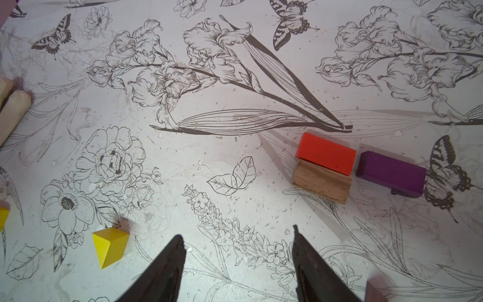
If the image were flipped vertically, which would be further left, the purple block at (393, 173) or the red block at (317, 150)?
the red block

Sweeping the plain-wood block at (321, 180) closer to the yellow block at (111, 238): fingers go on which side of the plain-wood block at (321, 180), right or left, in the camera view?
right

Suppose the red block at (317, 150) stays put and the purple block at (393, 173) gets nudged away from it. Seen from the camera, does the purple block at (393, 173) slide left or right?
right

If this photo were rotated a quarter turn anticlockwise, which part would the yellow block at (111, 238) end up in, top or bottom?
bottom

